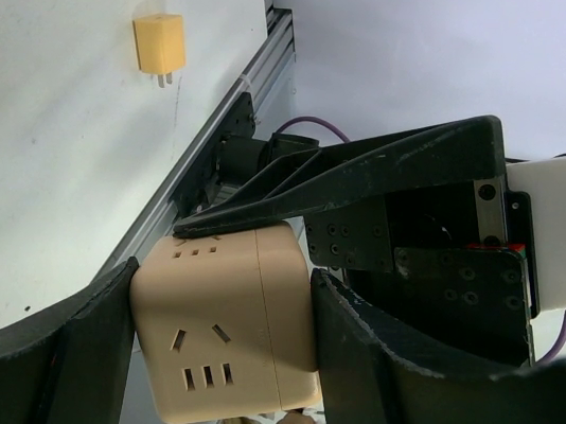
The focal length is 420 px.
1. In what sideways direction, relative to this photo, does the small yellow plastic plug have to be moved to line up with the gripper?
right
2. In this wrist-camera image, is the small yellow plastic plug closer to the camera than the beige cube-shaped plastic power socket or farther from it?
farther
3. To get to the small yellow plastic plug, what vertical direction in the photo does the beige cube-shaped plastic power socket need to move in?
up
